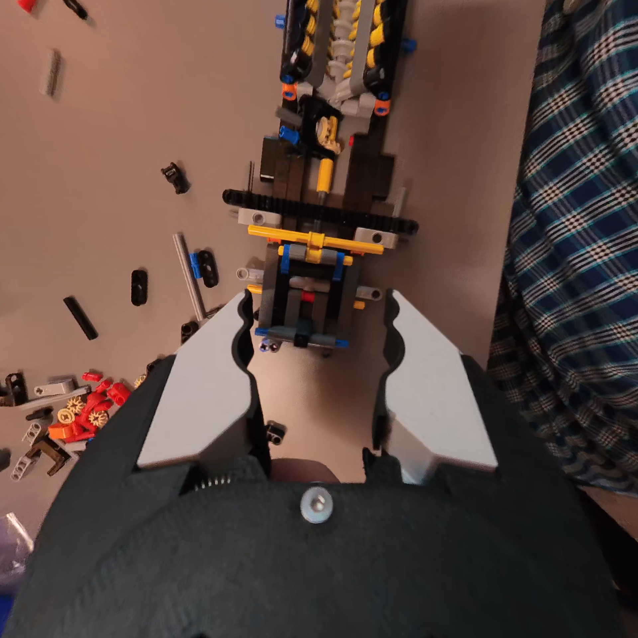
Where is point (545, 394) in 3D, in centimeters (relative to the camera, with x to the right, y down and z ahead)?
(17.7, 6.0, 21.0)

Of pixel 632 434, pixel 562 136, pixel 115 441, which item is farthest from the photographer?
pixel 632 434

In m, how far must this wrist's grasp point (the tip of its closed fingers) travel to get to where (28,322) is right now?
0.20

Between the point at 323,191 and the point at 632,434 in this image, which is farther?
the point at 632,434

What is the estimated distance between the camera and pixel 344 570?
4.2cm

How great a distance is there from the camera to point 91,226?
0.556ft

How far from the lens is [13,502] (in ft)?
0.70

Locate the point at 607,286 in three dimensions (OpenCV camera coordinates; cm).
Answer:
(14.8, -1.6, 13.7)

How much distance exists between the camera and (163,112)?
155mm

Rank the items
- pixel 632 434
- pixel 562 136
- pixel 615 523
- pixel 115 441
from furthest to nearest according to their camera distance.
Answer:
1. pixel 615 523
2. pixel 632 434
3. pixel 562 136
4. pixel 115 441

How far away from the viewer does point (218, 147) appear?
0.16 m

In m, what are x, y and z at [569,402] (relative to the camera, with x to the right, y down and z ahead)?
(0.184, 0.061, 0.196)

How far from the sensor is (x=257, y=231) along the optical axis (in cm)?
14.0

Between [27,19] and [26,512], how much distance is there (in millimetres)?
337

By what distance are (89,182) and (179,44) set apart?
0.312 feet

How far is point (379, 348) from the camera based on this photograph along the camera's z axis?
174 mm

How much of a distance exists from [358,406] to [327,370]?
34 millimetres

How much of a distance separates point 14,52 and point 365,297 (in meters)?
0.24

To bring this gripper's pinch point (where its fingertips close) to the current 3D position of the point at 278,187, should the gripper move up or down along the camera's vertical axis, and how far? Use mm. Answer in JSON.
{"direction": "up", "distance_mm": 59}

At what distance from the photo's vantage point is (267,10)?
142 mm

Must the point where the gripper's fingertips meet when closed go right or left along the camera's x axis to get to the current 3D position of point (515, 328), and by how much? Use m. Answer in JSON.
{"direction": "right", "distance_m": 0.155}

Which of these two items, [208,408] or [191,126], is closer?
[208,408]

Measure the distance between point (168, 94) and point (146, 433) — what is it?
18.4 cm

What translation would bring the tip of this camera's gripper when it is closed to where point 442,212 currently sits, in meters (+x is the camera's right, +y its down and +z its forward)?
(0.072, -0.047, 0.005)

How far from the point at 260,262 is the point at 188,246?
46mm

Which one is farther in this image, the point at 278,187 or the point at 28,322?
the point at 28,322

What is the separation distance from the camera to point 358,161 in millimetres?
148
